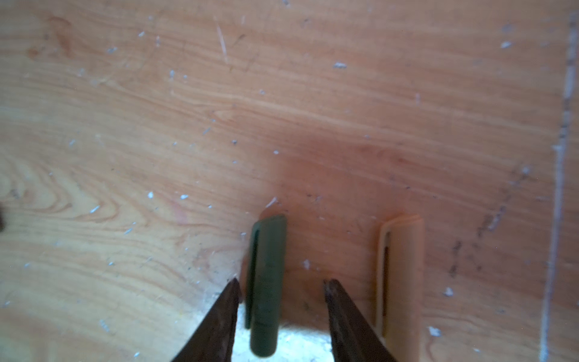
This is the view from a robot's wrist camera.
Does the distance from the fingertips to the tan cap at (400, 282), in a straight line, come to more than 10 centimetres?

no

in this photo, which way does the tan cap at (400, 282) have to slide to end up at the dark green cap at (266, 282): right or left?

left

